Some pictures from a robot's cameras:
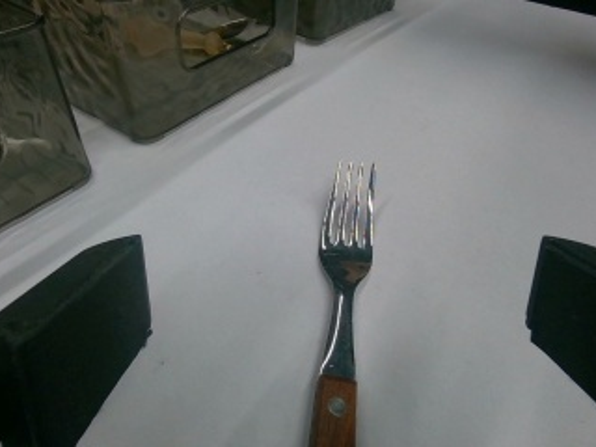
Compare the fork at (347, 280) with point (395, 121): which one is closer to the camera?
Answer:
the fork at (347, 280)
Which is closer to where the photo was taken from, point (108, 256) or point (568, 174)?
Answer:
point (108, 256)
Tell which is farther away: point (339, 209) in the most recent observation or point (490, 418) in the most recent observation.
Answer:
point (339, 209) in the most recent observation
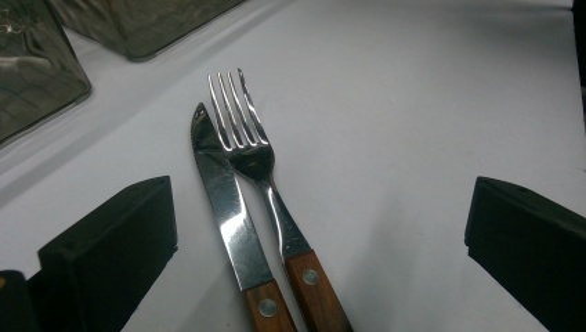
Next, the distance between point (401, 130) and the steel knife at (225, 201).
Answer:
roughly 11.2cm
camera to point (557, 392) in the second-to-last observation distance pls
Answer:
roughly 14.9cm
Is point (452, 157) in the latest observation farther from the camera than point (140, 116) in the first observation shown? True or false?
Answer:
false
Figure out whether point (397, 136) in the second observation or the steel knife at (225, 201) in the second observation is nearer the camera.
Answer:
the steel knife at (225, 201) in the second observation
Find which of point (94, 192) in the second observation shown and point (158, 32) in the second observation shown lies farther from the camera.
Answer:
point (158, 32) in the second observation shown
